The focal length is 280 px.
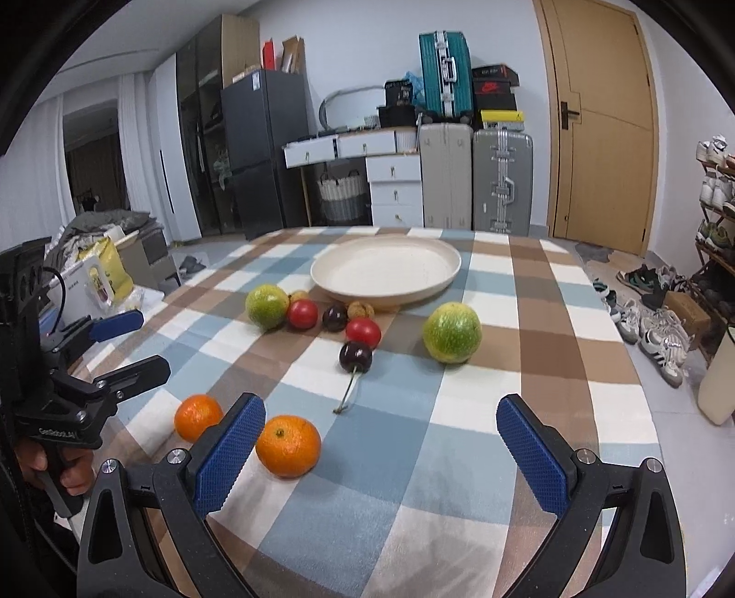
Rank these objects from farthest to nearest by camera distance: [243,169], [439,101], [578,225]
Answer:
[243,169]
[578,225]
[439,101]

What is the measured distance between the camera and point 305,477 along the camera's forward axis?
0.513ft

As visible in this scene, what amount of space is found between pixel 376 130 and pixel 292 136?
0.805 meters

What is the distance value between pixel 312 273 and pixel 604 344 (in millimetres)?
351

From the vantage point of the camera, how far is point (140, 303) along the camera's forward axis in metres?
0.552

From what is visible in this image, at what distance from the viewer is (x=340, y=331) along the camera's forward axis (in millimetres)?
284

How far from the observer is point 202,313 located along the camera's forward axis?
34.7 centimetres

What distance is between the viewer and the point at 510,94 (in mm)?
1114

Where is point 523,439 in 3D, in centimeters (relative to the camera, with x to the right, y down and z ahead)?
(4.9, 4.2, 8.2)

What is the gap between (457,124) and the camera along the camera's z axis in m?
1.268

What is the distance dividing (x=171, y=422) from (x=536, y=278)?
0.461m

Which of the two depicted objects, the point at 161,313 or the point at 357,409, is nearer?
the point at 357,409

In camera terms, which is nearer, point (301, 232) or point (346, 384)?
point (346, 384)

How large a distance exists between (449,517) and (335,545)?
6.6 cm

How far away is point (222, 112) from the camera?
1.662m

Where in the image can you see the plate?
(386, 294)

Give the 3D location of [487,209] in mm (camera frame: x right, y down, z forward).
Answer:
(605, -623, 1449)

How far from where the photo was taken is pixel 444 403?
7.81 inches
